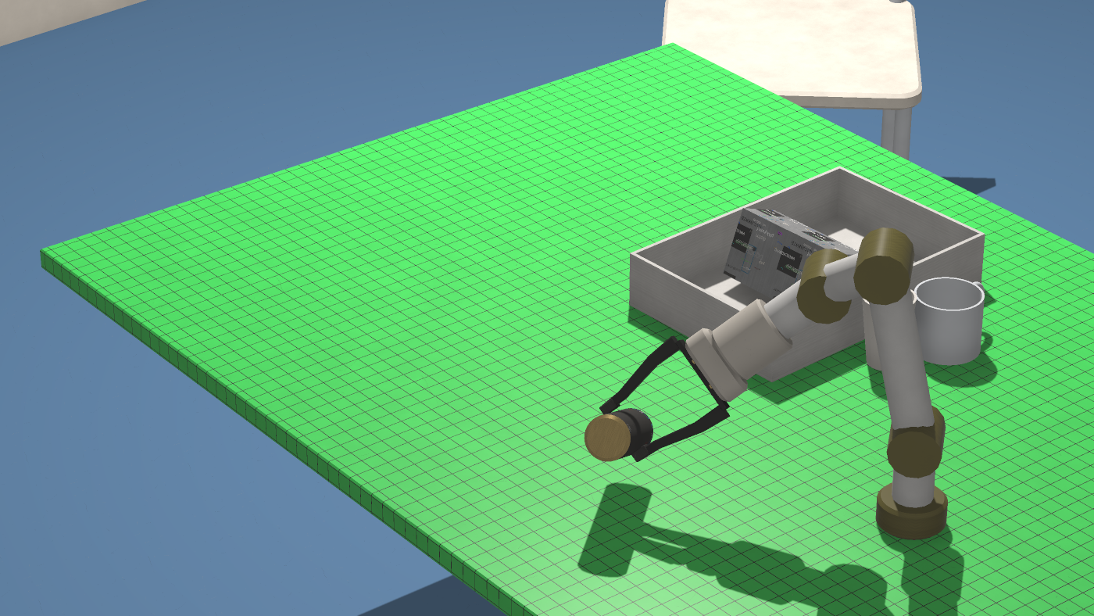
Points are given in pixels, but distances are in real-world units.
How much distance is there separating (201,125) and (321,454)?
2529mm

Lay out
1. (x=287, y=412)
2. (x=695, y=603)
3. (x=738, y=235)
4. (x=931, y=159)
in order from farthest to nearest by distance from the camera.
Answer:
(x=931, y=159) > (x=738, y=235) > (x=287, y=412) > (x=695, y=603)

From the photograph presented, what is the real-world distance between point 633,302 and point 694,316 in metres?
0.116

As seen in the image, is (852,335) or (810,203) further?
(810,203)

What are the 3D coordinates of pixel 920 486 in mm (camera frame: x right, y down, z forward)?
(418, 200, 3419)

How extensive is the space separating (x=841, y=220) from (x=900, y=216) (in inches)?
4.29

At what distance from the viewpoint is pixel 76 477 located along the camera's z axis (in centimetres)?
489.5

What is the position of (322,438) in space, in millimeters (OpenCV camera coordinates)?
(-267, 155, 3629)

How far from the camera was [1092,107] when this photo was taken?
6.103 meters

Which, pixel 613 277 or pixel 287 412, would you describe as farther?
pixel 613 277

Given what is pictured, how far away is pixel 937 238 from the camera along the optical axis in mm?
3989

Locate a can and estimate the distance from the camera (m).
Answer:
(618, 434), 3.413 m

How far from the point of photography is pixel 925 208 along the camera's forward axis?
398.8 cm

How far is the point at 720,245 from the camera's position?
3.985 metres

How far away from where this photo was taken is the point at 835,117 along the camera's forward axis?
6063mm

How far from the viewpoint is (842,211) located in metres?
4.114

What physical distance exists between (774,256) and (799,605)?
67.4cm

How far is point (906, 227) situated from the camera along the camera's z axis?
13.215ft
